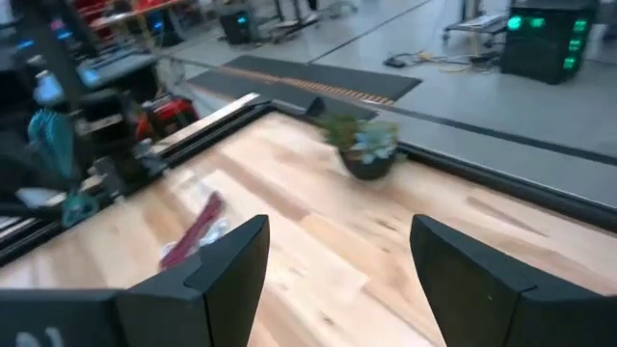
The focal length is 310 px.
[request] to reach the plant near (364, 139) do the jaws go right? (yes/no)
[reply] Yes.
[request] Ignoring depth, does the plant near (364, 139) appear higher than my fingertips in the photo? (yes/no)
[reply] Yes.
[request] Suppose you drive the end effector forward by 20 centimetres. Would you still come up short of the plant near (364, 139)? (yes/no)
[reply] Yes.
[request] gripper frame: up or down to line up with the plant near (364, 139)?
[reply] Down.
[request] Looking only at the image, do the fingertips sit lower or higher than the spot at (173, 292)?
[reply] Higher.
